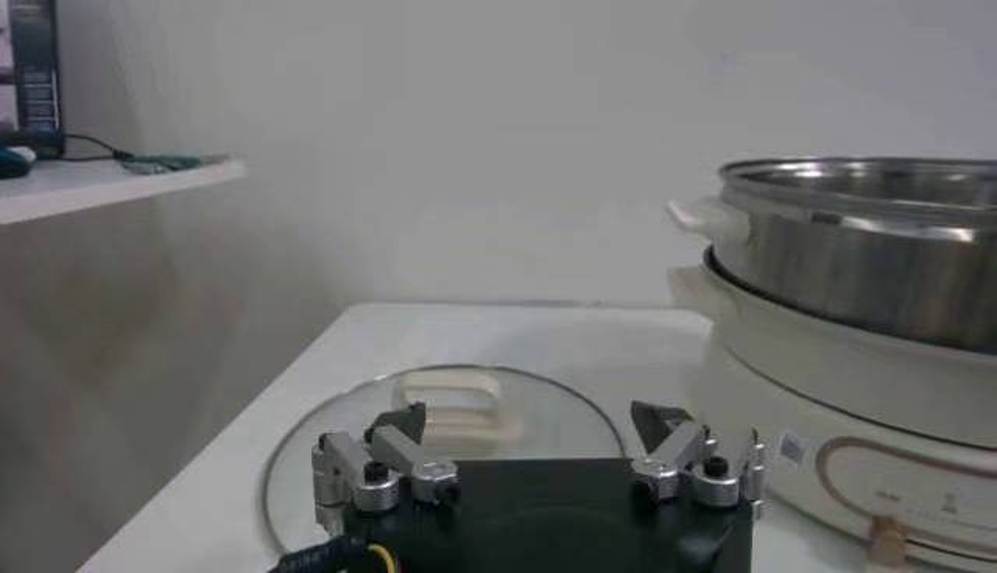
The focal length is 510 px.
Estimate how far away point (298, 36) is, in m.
0.652
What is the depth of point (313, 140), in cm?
69.3
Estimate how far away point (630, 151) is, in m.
0.659
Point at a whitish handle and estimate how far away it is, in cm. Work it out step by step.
Location: (708, 217)
Endpoints: (672, 219), (748, 219)
Span in pixels = 748 − 672 = 76 px
Real span ≈ 5.0 cm
Distance from the camera = focal length × real span ÷ span in pixels = 510 × 5.0 ÷ 76 = 33.6 cm
